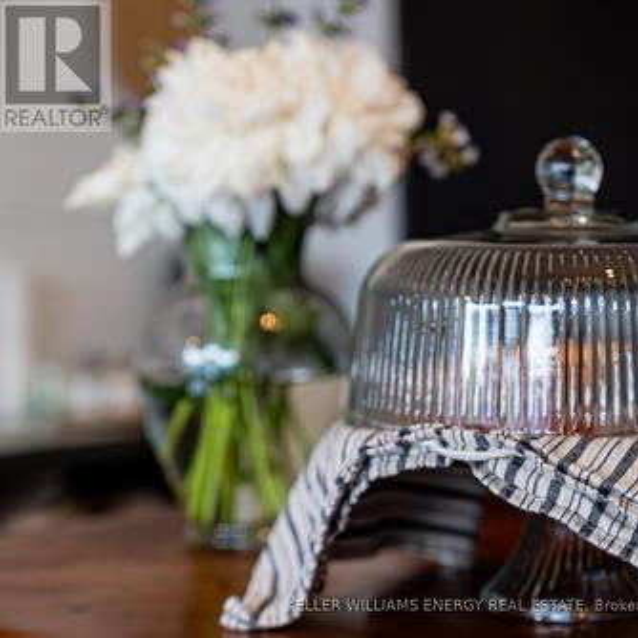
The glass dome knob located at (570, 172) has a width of 0.04 meters.
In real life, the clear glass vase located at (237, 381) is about 0.25 meters long.
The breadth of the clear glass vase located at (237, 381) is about 0.15 meters.
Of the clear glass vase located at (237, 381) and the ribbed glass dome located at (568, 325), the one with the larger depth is the clear glass vase.
